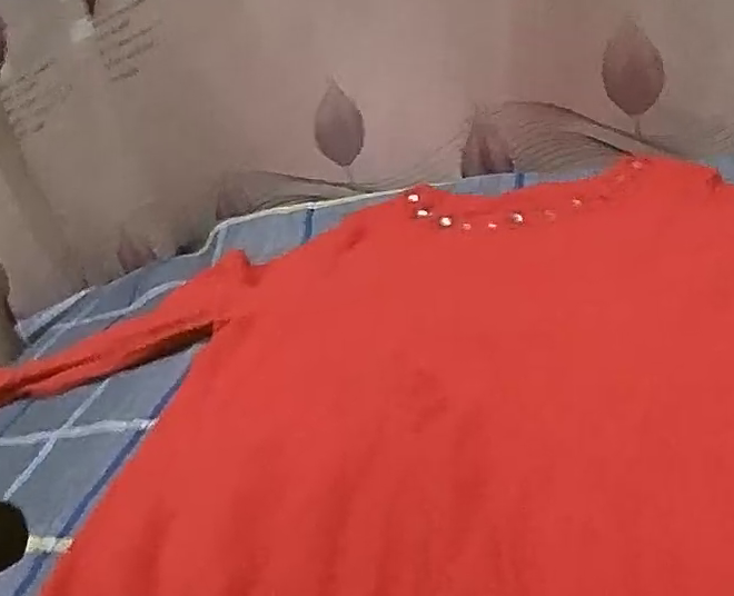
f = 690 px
Q: What depth does the camera see the spot at pixel (x=477, y=39) at?
A: roughly 0.580 m
Q: What depth does the camera see the spot at pixel (x=576, y=287) at?
A: roughly 0.391 m
Q: What depth does the camera see the spot at pixel (x=710, y=271) at?
A: roughly 0.351 m
Q: What depth does the camera see the spot at pixel (x=31, y=396) at?
A: roughly 0.590 m
